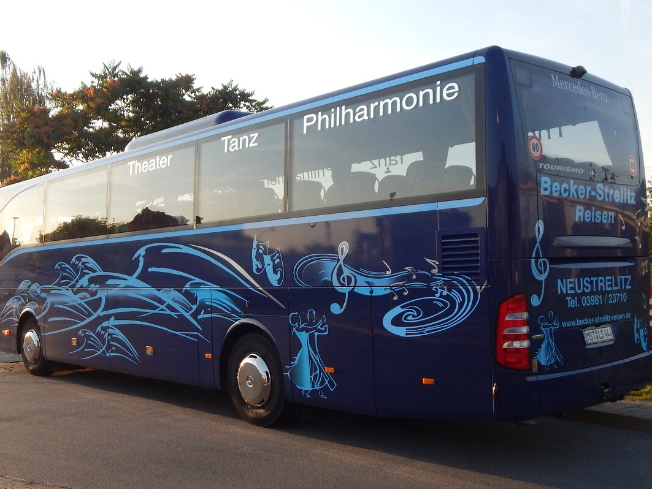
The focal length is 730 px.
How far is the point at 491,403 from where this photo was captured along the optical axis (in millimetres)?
5679

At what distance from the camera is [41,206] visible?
12.1 m

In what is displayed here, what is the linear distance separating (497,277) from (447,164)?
1048 millimetres

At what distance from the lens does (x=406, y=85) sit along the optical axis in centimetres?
648

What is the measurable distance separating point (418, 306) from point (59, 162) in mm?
21619

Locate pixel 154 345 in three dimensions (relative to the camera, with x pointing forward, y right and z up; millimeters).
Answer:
(9499, -2258, -1334)

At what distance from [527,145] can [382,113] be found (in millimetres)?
1435

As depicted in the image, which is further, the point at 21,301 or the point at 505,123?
the point at 21,301

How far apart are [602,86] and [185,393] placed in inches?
271

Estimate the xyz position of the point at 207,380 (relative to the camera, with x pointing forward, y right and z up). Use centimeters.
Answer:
(854, -140, -160)

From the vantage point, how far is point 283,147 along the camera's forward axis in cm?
768

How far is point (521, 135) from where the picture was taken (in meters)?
5.80

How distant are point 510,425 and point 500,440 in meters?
0.68

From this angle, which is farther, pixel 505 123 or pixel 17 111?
pixel 17 111

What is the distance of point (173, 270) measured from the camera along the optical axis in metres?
9.02

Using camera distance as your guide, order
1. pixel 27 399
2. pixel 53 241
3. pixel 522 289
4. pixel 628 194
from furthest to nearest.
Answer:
1. pixel 53 241
2. pixel 27 399
3. pixel 628 194
4. pixel 522 289

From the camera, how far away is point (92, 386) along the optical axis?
1120 cm

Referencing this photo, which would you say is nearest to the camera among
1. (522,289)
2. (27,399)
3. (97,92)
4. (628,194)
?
(522,289)

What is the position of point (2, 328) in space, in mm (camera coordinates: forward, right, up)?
(13315, -5991, -1549)

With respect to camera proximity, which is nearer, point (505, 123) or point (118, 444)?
point (505, 123)

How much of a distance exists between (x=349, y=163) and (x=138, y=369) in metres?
4.73

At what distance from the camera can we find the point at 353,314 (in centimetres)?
672

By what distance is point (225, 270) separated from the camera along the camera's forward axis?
27.0 feet
